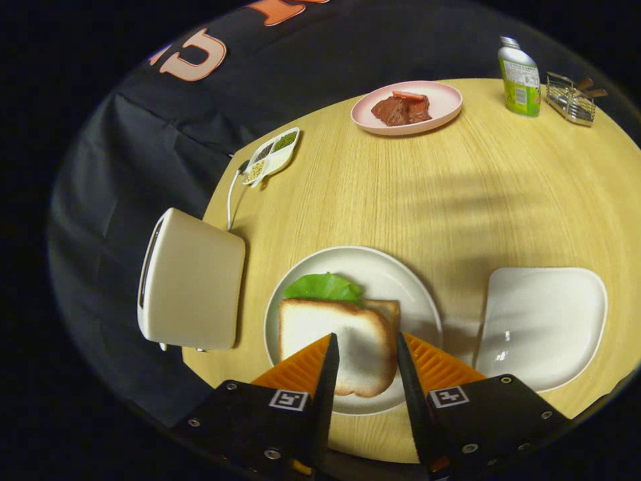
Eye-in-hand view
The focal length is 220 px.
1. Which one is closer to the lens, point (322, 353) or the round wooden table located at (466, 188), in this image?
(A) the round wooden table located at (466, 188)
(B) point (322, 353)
B
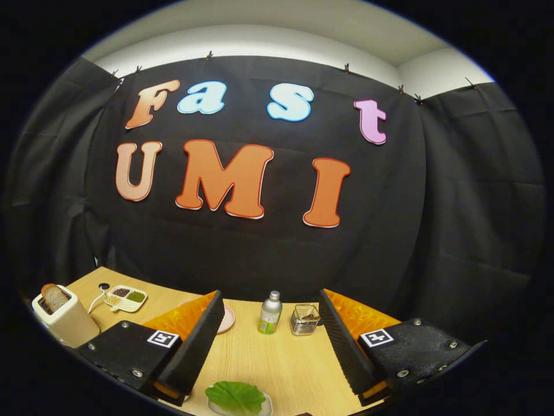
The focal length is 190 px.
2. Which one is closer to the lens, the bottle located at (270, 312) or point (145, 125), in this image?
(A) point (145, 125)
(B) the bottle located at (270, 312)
B
